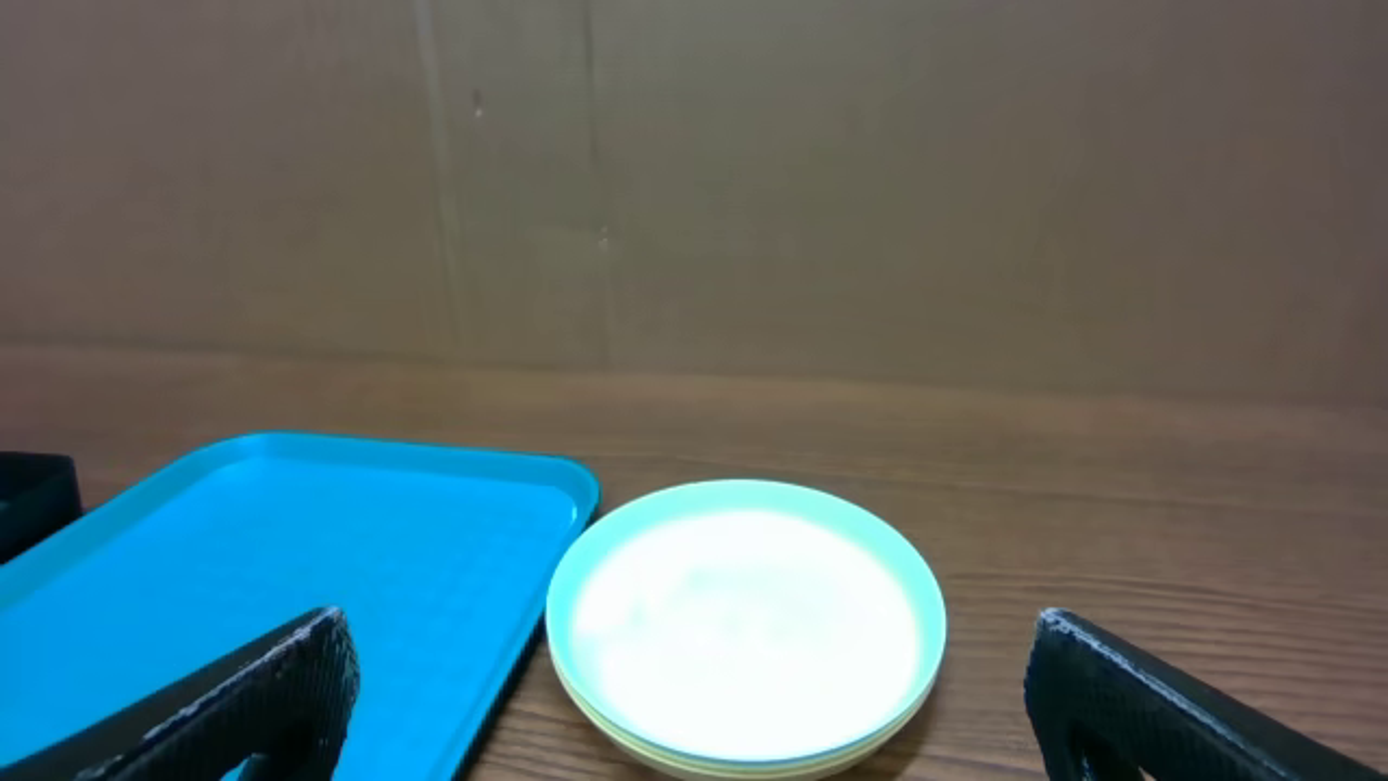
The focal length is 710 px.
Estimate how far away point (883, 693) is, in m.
0.297
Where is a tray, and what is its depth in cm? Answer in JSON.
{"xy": [417, 534], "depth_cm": 42.4}
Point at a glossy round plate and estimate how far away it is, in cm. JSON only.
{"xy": [744, 617], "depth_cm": 34.3}
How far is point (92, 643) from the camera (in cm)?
34.4
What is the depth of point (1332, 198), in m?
0.507
